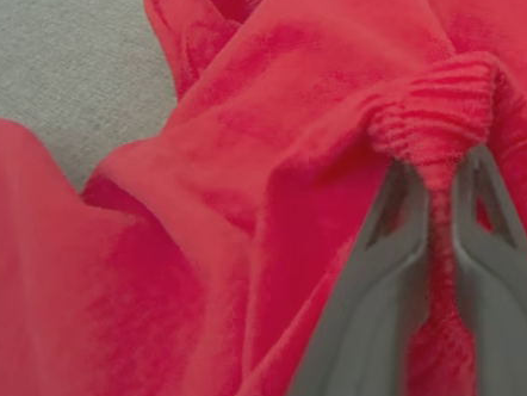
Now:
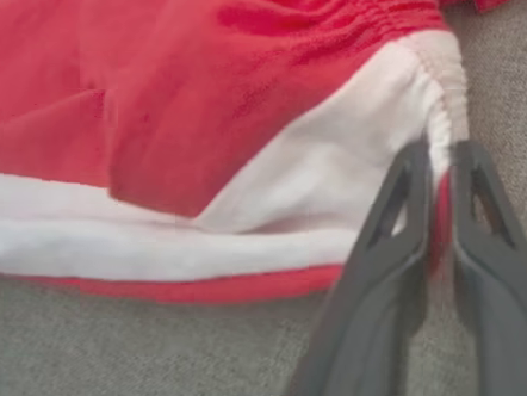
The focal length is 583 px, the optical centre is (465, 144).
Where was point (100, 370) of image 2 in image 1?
out of view
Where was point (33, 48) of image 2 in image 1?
out of view
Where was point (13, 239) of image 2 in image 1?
out of view
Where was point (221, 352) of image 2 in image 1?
out of view
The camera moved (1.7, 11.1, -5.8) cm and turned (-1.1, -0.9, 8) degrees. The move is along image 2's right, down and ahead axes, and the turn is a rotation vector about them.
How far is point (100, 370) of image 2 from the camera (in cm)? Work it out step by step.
In image 1: out of view, so can't triangulate
Depth by eye ≈ 14.0 cm
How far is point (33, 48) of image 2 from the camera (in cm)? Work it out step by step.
In image 1: out of view, so can't triangulate
Depth by eye ≈ 20.5 cm
